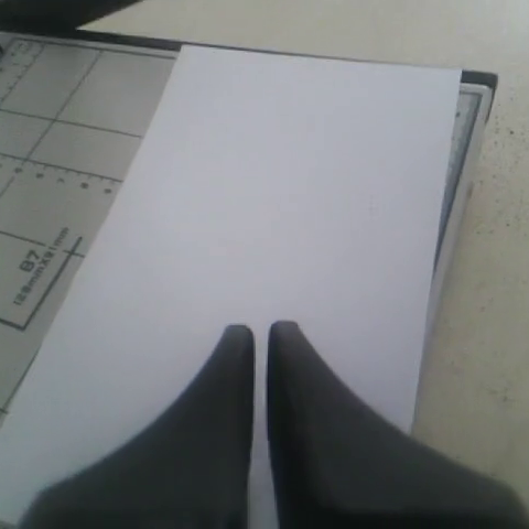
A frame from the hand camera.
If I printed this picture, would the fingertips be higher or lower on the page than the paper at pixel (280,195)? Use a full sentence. In the picture, the fingertips appear lower than the paper at pixel (280,195).
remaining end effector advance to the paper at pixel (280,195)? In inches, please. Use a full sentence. Along the tool axis, the paper at pixel (280,195) sits beyond the tool tip by 2.5 in.
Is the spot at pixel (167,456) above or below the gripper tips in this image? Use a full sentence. In the image, the spot at pixel (167,456) is below the gripper tips.
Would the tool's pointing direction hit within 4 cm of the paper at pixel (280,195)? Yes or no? yes
